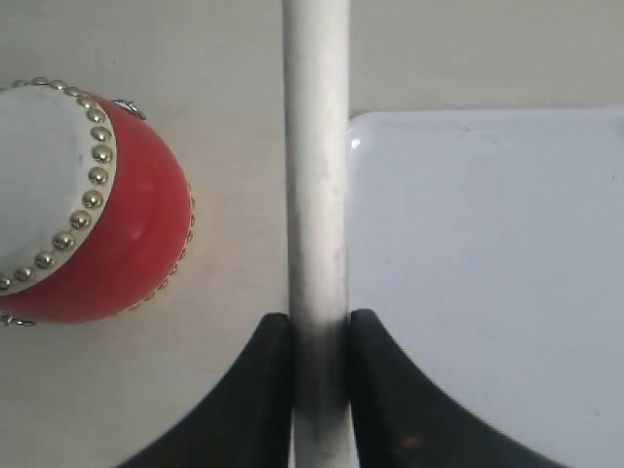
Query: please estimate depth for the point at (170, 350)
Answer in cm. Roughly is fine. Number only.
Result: 31
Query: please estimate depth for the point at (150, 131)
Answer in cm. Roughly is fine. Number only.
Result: 28
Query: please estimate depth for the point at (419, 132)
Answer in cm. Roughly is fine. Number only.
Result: 31
